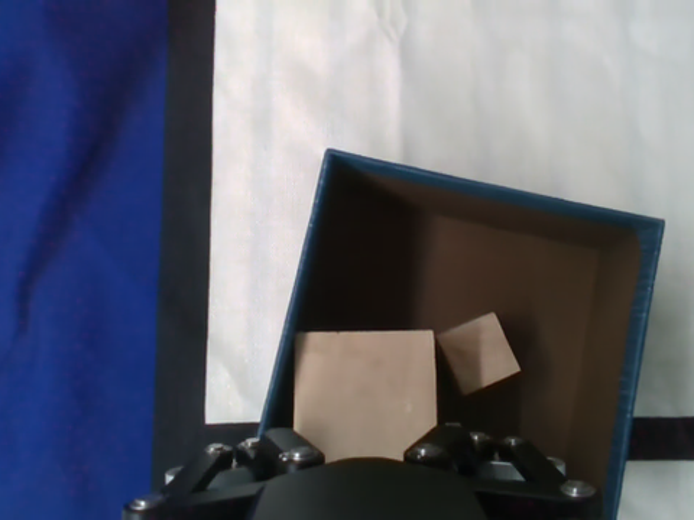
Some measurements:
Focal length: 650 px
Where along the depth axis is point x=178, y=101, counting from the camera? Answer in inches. It's about 14.0 inches away.
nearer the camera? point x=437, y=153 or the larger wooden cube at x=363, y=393 The larger wooden cube at x=363, y=393 is closer to the camera.
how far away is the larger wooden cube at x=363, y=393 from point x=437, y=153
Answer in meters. About 0.143 meters, straight-line.
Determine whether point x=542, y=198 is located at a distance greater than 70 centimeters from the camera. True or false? false
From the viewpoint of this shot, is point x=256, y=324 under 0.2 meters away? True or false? false
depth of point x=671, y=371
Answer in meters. I'd say 0.330 meters.
